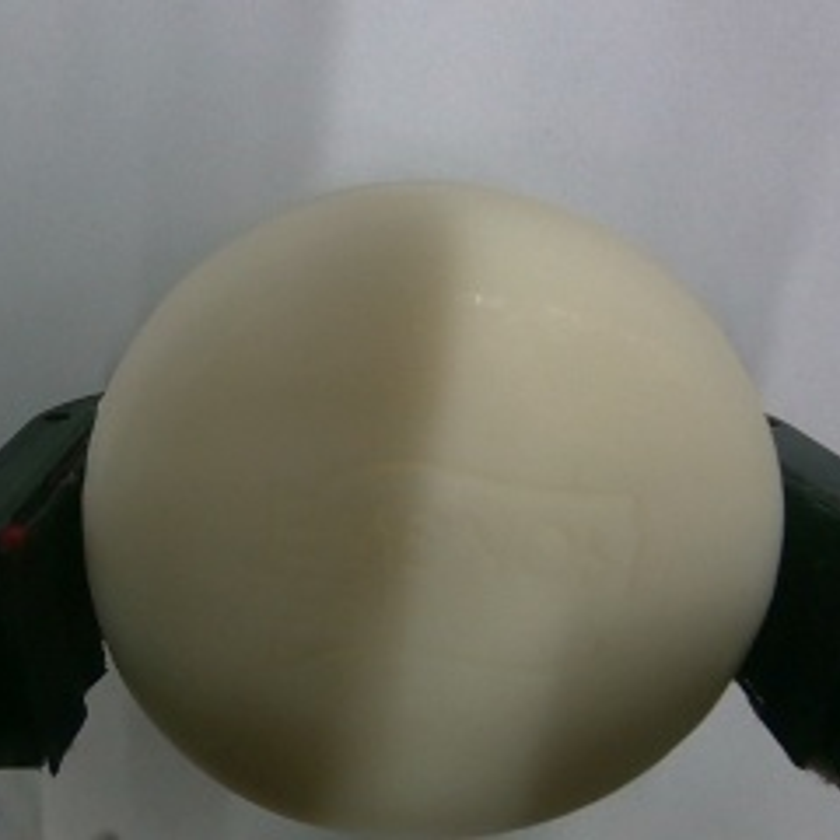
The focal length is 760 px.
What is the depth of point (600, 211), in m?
0.10
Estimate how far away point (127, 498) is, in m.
0.07
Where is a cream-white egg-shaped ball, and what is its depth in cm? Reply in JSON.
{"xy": [435, 495], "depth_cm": 6.3}
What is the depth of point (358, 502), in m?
0.06
